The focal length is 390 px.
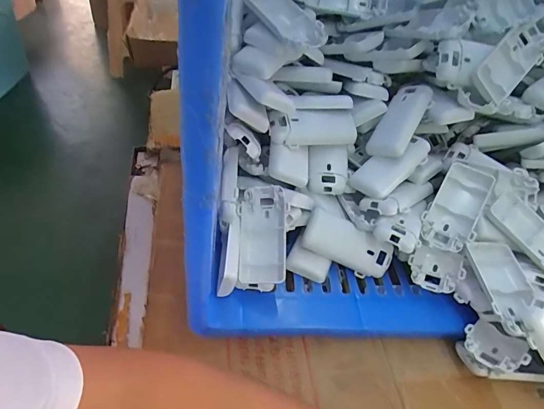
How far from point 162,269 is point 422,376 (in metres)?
0.29

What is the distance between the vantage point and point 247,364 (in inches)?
14.39

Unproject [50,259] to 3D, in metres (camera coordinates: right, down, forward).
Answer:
(-0.970, 0.240, 1.692)

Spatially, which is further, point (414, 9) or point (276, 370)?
point (414, 9)

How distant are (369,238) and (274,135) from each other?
0.475ft

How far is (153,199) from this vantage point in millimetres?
494

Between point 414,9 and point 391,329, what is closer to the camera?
point 391,329

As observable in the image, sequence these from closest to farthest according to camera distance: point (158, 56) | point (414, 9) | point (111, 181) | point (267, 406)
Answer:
point (267, 406) < point (414, 9) < point (158, 56) < point (111, 181)

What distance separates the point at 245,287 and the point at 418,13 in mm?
349

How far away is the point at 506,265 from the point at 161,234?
1.218 ft

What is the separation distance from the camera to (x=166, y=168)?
1.733ft

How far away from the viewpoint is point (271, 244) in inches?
14.49

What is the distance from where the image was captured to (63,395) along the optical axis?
0.801 ft

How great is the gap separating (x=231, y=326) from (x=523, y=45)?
411 mm

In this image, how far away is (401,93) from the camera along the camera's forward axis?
1.415 ft

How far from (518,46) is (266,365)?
16.30 inches

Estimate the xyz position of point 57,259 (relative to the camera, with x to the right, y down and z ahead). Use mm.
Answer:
(-944, 241, 1702)

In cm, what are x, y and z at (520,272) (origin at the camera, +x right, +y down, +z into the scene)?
(23.8, 6.5, 37.1)

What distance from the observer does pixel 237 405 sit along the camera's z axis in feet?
0.93

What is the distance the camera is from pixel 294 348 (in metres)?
0.38

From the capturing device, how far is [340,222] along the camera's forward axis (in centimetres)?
40.4

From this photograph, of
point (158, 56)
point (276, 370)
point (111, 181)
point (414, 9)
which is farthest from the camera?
point (111, 181)

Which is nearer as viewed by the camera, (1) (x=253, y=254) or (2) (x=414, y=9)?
(1) (x=253, y=254)
